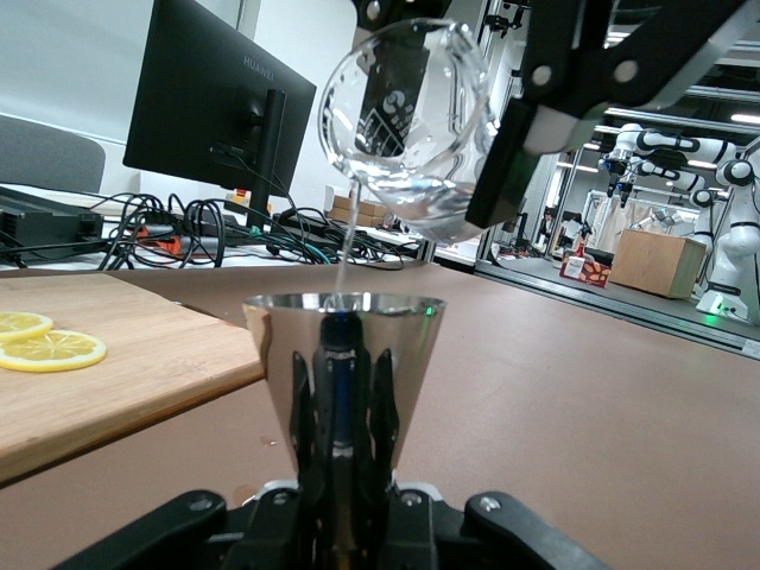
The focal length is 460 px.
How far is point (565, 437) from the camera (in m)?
0.385
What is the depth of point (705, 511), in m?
0.320
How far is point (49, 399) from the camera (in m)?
0.237
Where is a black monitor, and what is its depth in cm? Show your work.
Position in the image: (220, 115)
Endpoints: (198, 179), (239, 33)
Size in pixels = sqrt((239 - 198)^2 + (179 - 33)^2) = 152 px
Physical size: about 31.6 cm
Distance from the camera = focal length * physical size / size in pixels = 460 * 31.6 / 152 = 95.6 cm
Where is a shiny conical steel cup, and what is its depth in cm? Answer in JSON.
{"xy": [344, 355], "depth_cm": 8.3}
